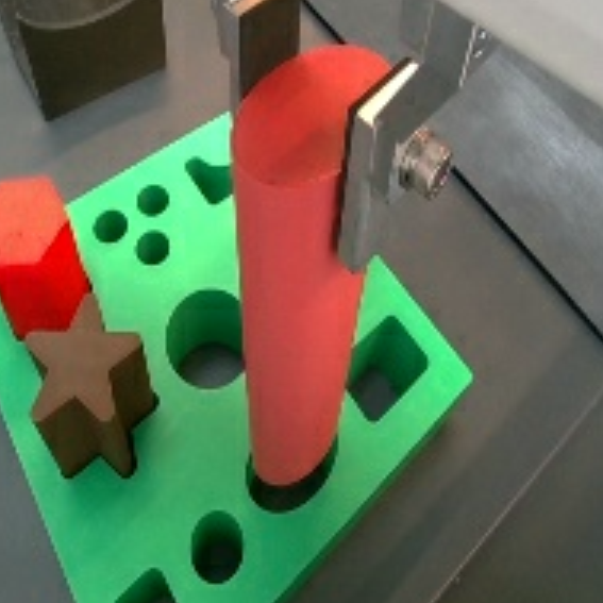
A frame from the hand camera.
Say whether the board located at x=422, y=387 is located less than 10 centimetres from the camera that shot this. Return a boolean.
False
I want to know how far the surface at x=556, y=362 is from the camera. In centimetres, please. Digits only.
38.1
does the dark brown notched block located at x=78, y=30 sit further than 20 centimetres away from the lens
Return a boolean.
True
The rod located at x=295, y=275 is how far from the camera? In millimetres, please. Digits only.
142
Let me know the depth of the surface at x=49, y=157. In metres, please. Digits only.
0.408
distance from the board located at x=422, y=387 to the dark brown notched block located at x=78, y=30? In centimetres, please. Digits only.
34.1
